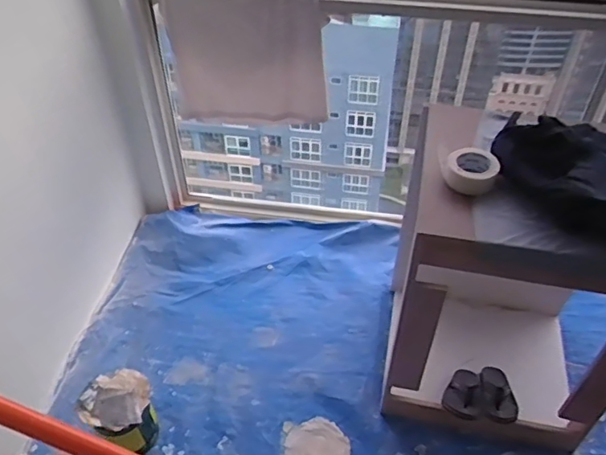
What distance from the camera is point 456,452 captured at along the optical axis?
1.570 metres

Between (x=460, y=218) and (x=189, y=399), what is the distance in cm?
103.2

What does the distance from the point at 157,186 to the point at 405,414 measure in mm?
1250

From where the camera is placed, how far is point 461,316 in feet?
6.636

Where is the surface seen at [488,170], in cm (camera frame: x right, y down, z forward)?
(41.5, -12.7, 121.8)

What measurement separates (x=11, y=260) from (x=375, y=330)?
121.5 centimetres

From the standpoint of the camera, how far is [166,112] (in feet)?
6.527

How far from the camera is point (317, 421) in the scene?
162.2cm

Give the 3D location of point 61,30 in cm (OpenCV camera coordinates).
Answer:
(-73.7, -60.2, 165.6)

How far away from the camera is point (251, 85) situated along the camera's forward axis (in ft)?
6.675

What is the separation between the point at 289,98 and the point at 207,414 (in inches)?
43.58

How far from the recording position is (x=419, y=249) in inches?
45.93

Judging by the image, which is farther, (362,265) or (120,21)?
(362,265)

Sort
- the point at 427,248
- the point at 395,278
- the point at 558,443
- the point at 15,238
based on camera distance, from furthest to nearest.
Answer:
the point at 395,278 > the point at 15,238 > the point at 558,443 > the point at 427,248

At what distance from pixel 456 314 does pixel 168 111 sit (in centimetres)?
130.2

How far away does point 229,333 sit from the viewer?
6.073 ft

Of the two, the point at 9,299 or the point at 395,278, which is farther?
the point at 395,278

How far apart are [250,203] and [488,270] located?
4.220 ft

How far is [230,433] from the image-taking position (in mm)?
1609

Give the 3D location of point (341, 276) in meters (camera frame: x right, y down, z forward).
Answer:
(0.147, 0.186, 2.044)

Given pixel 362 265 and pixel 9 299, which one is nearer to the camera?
pixel 9 299

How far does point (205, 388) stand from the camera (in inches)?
67.40

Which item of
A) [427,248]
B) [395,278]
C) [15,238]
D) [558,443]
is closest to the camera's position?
[427,248]
